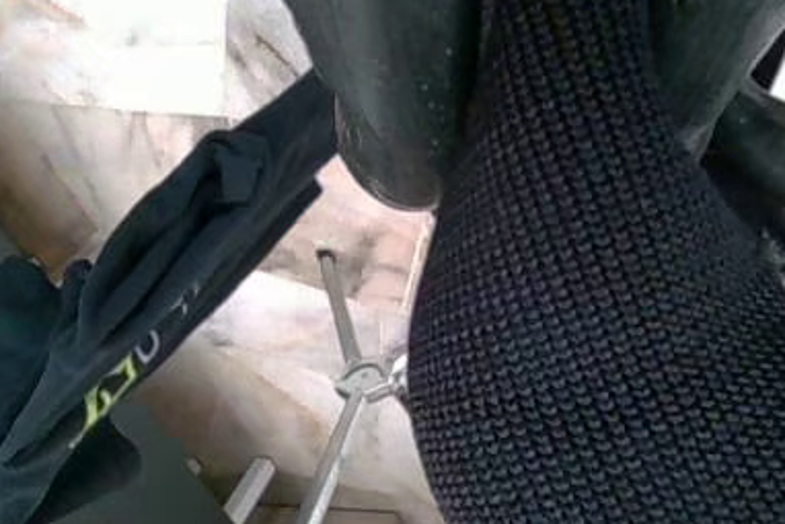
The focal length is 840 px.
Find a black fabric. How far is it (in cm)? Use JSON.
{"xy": [638, 481], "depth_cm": 5.7}
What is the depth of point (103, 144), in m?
1.202
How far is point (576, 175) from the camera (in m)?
0.058
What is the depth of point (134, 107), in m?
1.138
